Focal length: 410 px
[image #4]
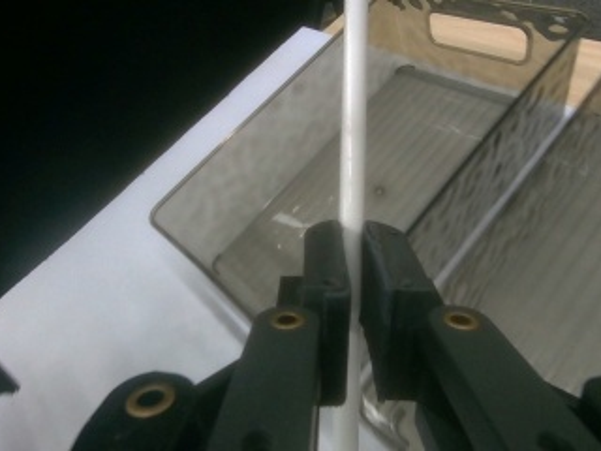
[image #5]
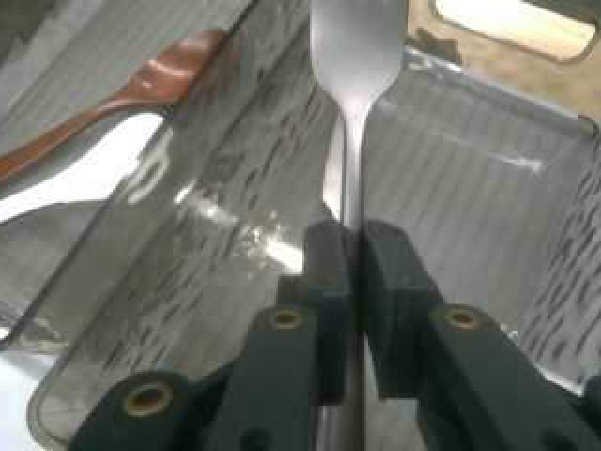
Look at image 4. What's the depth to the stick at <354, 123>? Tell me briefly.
It's about 8.3 centimeters away.
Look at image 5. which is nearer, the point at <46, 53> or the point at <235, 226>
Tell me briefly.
That's the point at <235, 226>.
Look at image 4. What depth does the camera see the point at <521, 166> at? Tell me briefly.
27.5 centimeters from the camera.
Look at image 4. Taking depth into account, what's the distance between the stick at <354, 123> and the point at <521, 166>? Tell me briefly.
Roughly 23.9 centimeters in a straight line.
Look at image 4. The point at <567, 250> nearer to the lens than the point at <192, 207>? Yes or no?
Yes
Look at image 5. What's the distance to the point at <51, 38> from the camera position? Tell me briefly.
Roughly 28.1 centimeters from the viewpoint.
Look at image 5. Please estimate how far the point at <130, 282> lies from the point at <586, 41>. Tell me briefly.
Approximately 24.2 centimeters.
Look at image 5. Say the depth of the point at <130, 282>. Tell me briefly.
It's about 15.1 centimeters away.
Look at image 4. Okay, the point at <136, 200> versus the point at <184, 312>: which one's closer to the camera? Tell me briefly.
It looks like the point at <184, 312> is nearer.
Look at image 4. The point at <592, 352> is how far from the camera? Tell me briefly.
Close to 20.6 centimeters.
